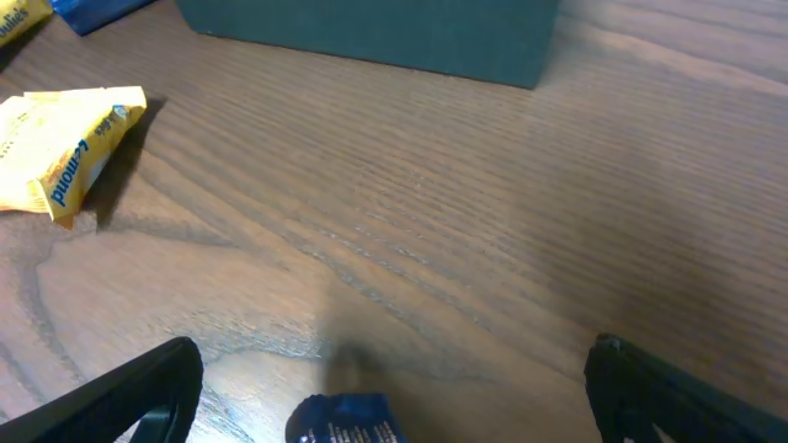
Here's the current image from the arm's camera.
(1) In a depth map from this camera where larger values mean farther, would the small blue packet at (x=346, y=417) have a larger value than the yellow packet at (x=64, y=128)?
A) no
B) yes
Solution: A
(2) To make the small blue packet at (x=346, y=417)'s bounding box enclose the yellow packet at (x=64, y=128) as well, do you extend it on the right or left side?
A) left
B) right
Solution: A
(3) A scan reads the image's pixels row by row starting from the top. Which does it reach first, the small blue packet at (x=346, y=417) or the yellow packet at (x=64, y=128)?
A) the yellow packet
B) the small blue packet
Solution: A
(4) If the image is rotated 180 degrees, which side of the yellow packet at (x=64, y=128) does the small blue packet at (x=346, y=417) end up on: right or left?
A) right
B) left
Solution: B
